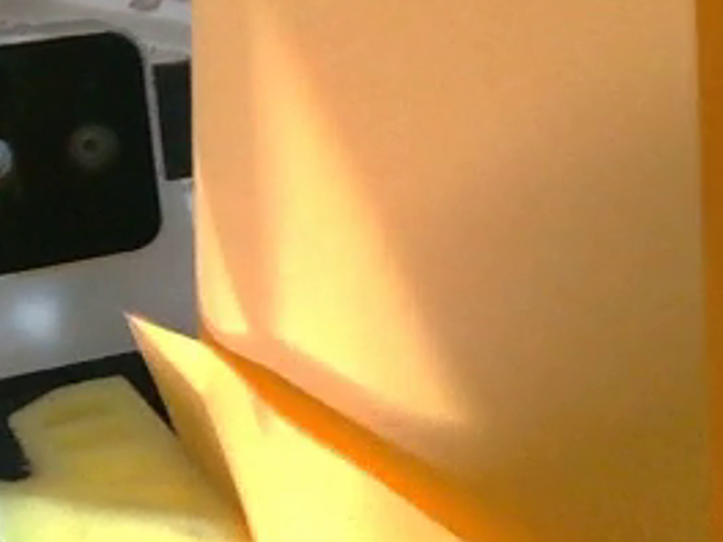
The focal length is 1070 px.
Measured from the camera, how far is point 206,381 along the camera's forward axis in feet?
0.411

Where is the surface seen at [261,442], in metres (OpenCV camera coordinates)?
(-0.010, 0.018, 0.111)

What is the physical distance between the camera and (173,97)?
200mm

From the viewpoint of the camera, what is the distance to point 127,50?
0.194m

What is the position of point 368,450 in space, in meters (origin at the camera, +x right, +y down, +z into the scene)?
(0.001, 0.016, 0.098)

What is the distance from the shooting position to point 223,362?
0.119 meters

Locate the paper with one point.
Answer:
(450, 67)

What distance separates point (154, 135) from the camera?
0.199 m

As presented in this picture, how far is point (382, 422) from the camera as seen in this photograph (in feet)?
0.317

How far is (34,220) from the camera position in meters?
0.194

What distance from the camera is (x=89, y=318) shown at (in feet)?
0.661
